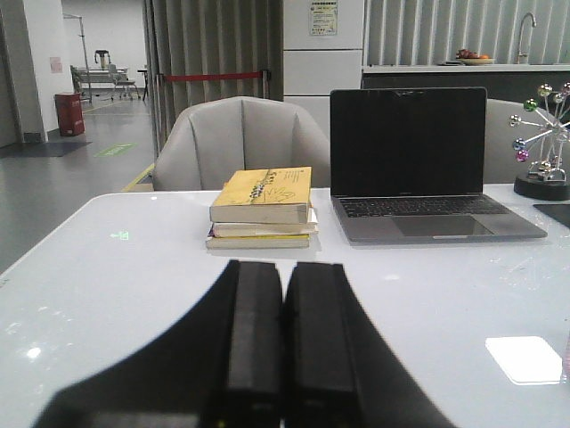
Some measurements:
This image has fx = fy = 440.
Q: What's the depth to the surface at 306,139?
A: 1148 millimeters
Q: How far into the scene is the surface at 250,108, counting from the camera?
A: 1197 millimeters
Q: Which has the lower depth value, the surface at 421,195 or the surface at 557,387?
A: The surface at 557,387
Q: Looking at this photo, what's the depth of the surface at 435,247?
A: 642 millimeters
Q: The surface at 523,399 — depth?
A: 360 millimeters
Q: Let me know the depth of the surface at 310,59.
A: 3111 millimeters
